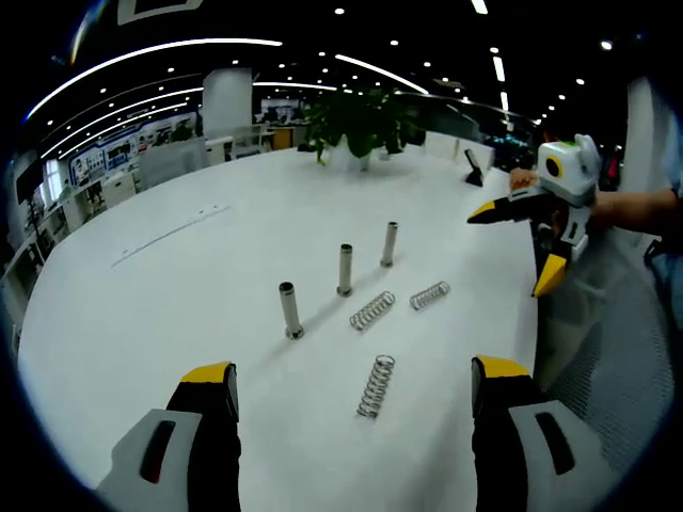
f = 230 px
Query: Depth of the point at (259, 251) from the viewer?
A) 30.6 centimetres
B) 55.2 centimetres
Result: A
Query: distance the point at (390, 435) and the point at (440, 115)
A) 1184.9 centimetres
B) 621.1 centimetres
Result: B
Query: Find how much deeper the point at (253, 223) is than the point at (289, 389) in this image.
A) 47.6 centimetres
B) 10.3 centimetres
C) 22.1 centimetres
D) 4.8 centimetres
Result: C
Query: I want to know how far the point at (390, 435) is from the camera.
A) 19.9 centimetres
B) 12.6 centimetres
Result: B
Query: Determine whether the point at (331, 157) is positioned farther from the camera than the point at (440, 115).
A) Yes
B) No
Result: B
Query: Say how far the point at (259, 251) is from the point at (289, 389).
A) 20.8 centimetres
B) 10.9 centimetres
Result: A
Query: If I'm looking through this camera, how far away is the point at (517, 128)?
A) 612.7 centimetres
B) 344.0 centimetres
Result: B
